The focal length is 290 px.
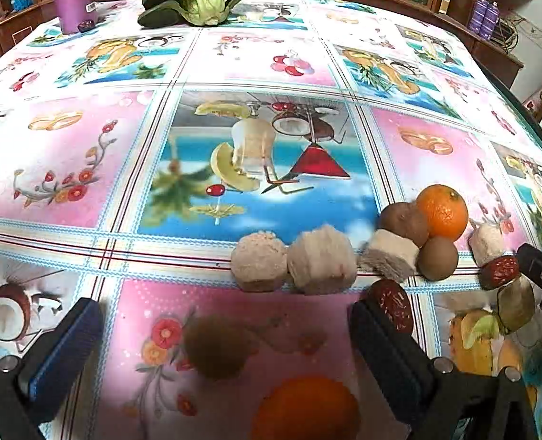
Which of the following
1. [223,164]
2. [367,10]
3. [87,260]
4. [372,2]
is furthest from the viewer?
[372,2]

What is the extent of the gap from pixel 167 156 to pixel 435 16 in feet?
4.71

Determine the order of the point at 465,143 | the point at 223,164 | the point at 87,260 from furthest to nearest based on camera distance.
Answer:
the point at 465,143 → the point at 223,164 → the point at 87,260

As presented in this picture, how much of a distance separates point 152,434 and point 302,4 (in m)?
0.51

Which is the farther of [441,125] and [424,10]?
[424,10]

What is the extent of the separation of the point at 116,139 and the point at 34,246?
0.273ft

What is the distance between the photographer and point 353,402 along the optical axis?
0.248 ft

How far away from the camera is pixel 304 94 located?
20.7cm

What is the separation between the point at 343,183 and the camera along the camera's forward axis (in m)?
0.16

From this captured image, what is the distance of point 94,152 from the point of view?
5.89 inches

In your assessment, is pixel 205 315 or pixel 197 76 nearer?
pixel 205 315

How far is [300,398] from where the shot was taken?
0.07 m

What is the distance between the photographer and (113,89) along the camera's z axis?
7.54 inches

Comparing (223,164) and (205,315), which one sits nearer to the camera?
(205,315)

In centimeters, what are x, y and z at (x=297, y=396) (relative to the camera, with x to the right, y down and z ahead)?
(0.9, 5.0, 7.2)

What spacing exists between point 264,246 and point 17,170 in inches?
6.53

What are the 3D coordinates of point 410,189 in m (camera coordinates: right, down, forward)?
(0.085, -0.018, 0.163)

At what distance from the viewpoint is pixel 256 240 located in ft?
0.37

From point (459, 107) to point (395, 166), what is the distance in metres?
0.17

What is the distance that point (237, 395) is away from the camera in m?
0.09

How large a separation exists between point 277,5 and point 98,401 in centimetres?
48.8

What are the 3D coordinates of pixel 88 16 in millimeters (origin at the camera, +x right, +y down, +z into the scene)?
(-251, -302, 288)

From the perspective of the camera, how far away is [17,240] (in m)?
0.11
